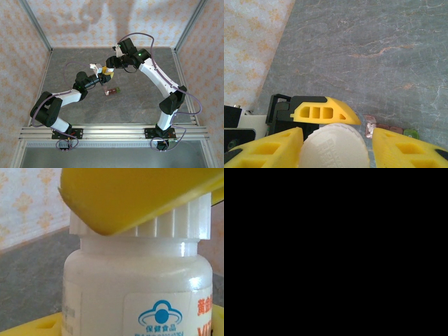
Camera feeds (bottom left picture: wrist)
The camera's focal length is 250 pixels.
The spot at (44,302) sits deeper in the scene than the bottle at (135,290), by 41 cm.
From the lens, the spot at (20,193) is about 60 cm away.
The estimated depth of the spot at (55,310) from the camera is 45 cm.
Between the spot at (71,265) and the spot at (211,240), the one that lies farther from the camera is the spot at (211,240).
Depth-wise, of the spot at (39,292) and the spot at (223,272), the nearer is the spot at (39,292).
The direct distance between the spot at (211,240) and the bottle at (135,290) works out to 70 cm.
